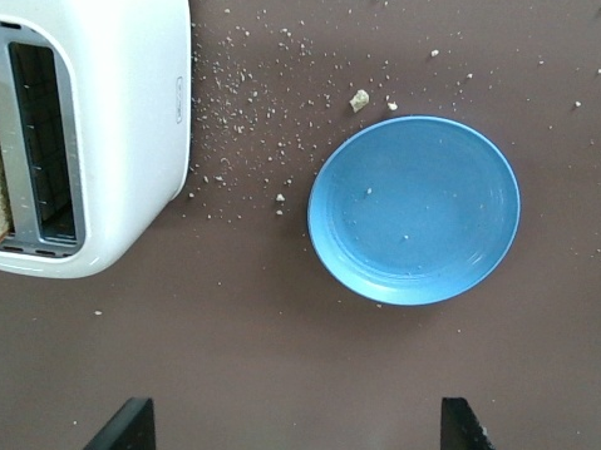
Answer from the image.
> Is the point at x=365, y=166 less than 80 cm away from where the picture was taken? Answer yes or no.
yes
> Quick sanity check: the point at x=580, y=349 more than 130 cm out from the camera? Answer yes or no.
no
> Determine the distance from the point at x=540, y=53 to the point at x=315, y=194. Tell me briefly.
Close to 22.8 cm.
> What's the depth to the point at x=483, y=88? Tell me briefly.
About 41.4 cm from the camera.
